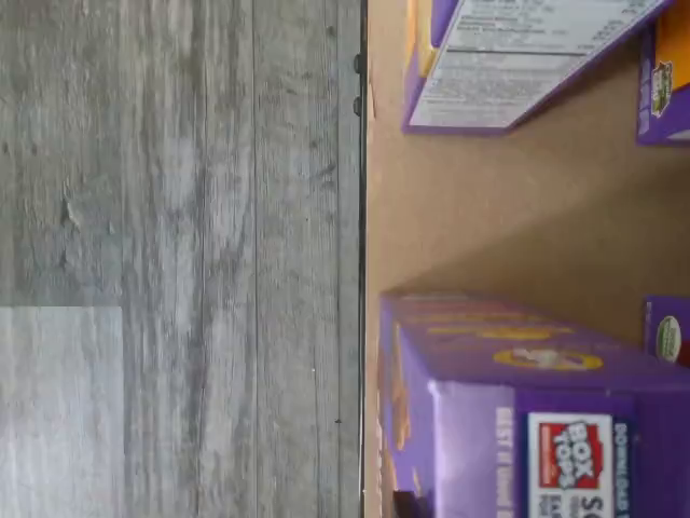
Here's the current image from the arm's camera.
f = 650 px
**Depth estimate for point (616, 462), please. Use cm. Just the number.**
10.0

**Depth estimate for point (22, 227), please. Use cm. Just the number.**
36.9

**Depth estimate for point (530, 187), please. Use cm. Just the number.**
29.5

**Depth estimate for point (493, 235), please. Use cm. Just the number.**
29.7

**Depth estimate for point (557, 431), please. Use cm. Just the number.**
10.0

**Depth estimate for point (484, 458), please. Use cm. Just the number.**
10.3

